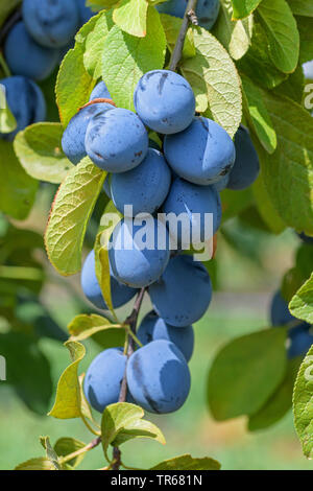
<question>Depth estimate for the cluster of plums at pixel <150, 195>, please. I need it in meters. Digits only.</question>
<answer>0.51</answer>
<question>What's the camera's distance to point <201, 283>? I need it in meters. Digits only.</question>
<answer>0.60</answer>
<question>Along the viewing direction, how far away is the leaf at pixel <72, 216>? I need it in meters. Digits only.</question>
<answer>0.53</answer>
